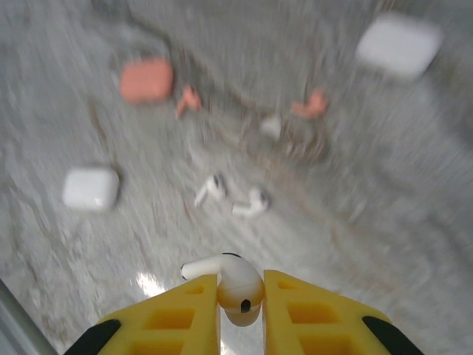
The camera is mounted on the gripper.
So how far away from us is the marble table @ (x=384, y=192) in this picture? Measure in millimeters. 229 mm
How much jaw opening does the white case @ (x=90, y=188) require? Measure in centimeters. 6 cm
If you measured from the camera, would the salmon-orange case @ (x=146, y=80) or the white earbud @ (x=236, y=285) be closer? The white earbud
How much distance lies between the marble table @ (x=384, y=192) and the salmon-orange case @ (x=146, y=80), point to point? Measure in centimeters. 25 cm
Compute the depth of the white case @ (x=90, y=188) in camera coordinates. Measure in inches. 11 in
